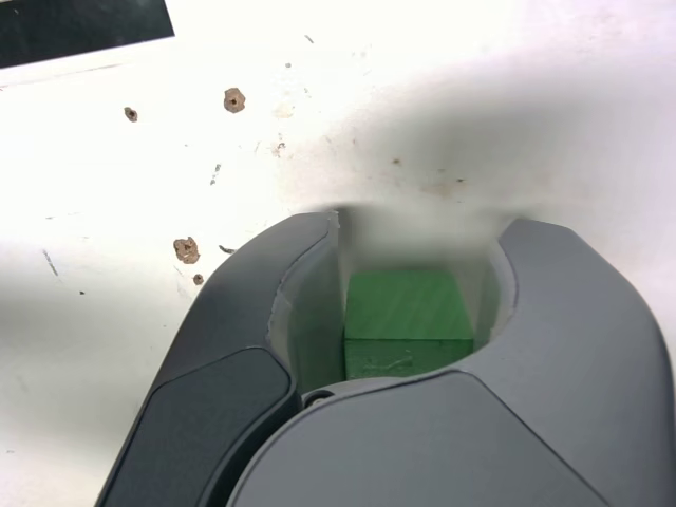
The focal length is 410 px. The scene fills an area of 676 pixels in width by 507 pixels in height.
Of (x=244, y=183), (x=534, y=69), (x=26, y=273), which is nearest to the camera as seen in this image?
(x=534, y=69)

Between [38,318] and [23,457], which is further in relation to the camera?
[23,457]

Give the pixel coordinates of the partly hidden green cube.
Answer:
[409, 312]

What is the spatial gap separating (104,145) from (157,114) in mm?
26

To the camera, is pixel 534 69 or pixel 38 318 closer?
pixel 534 69

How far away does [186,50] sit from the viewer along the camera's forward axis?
5.32 inches

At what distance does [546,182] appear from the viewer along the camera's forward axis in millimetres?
147

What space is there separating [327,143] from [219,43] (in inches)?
1.87

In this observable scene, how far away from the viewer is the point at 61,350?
203 mm

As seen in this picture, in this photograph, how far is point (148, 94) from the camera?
0.143 m

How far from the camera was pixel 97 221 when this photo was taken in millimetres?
168

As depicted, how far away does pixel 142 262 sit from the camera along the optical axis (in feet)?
0.576

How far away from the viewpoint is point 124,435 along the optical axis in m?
0.232

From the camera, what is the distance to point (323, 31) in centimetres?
13.0

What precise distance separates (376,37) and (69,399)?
23.4cm

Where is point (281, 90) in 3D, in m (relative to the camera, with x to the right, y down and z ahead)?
(-0.018, -0.055, 0.139)

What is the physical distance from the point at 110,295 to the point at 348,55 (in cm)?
14.4

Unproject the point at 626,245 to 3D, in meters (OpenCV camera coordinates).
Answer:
(0.112, -0.003, 0.156)
